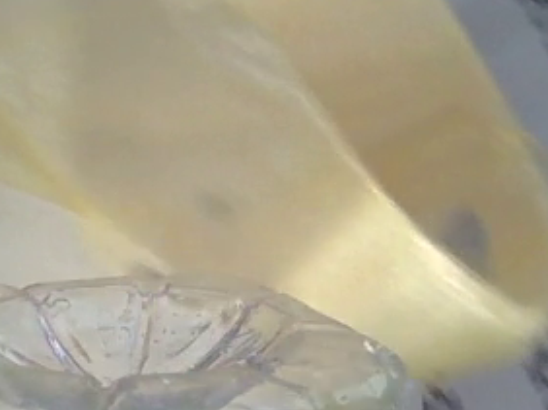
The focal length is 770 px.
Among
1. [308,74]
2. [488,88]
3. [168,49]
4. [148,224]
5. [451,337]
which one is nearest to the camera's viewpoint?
[168,49]

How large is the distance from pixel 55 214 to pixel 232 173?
53 mm

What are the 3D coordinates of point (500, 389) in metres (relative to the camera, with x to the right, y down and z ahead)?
(0.193, 0.161, 0.694)

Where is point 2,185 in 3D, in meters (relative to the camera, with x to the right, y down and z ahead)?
(-0.076, -0.006, 0.206)

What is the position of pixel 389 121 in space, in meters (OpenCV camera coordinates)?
(0.057, -0.042, 0.407)

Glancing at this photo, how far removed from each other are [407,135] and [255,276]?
222 mm

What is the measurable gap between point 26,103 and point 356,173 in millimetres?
80

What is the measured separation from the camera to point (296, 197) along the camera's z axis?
0.184 m

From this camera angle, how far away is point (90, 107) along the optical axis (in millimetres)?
179

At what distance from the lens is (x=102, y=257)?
0.204m

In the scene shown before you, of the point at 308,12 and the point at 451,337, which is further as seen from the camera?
the point at 308,12

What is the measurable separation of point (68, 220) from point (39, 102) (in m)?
0.035

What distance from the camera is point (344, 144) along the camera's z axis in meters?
0.179

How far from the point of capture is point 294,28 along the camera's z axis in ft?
1.372

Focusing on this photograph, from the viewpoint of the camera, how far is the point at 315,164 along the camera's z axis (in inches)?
7.06

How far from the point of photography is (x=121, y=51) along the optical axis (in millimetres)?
173

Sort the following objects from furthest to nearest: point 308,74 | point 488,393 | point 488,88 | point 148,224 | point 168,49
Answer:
point 488,393, point 308,74, point 488,88, point 148,224, point 168,49

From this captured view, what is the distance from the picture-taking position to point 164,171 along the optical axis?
0.606ft

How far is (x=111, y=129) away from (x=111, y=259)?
4.0 centimetres

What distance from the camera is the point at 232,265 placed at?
0.197m

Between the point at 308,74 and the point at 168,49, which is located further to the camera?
the point at 308,74

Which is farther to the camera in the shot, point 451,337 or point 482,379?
point 482,379

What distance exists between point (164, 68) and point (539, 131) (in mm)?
580
